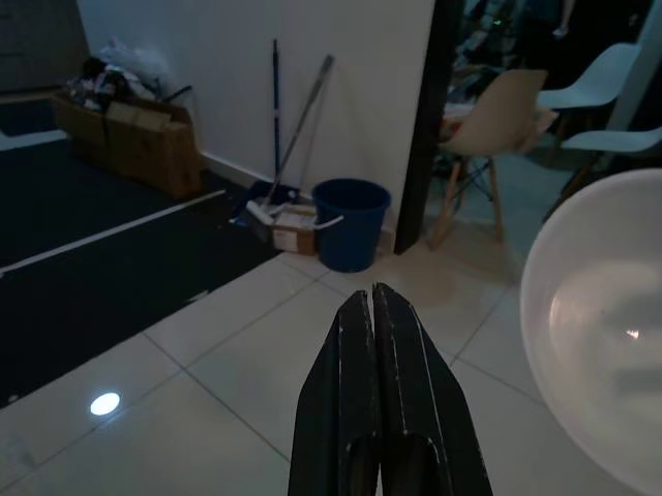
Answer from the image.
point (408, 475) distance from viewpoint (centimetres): 7.1
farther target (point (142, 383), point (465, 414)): point (142, 383)
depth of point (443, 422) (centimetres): 6.9
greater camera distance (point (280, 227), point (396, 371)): point (280, 227)
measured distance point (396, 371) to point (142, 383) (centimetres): 114.3
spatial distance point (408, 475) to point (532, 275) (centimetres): 12.3
